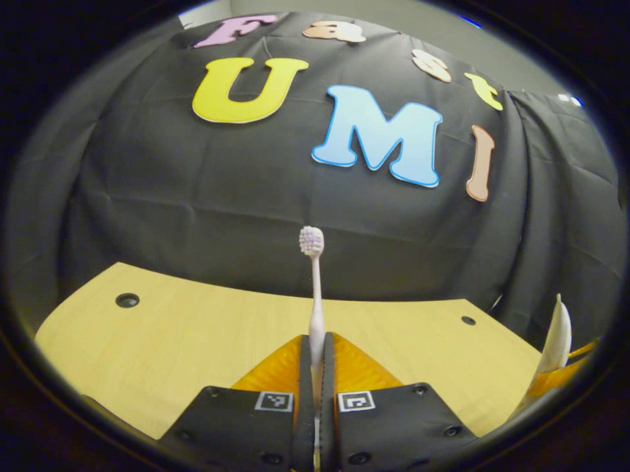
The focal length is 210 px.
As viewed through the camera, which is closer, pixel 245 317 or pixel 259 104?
pixel 245 317

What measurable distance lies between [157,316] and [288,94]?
685 mm

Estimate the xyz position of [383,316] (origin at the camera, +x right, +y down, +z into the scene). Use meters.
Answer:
(0.175, 0.233, 0.477)

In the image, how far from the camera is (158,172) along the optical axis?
44.6 cm

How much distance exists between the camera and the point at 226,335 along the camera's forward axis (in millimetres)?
306

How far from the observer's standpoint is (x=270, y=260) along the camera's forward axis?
55.7cm

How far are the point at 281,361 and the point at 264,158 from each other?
0.515 m

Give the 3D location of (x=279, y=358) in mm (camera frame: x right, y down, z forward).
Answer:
(-19, 75, 93)

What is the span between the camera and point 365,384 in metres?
0.067

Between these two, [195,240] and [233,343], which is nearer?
[233,343]

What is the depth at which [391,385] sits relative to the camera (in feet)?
0.209

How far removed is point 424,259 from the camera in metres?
0.639

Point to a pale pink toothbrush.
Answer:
[314, 275]

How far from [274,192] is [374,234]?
307mm

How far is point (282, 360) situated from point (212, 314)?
0.335 metres

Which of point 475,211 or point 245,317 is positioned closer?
point 245,317

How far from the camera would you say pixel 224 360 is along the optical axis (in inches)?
9.70

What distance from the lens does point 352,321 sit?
43.8cm
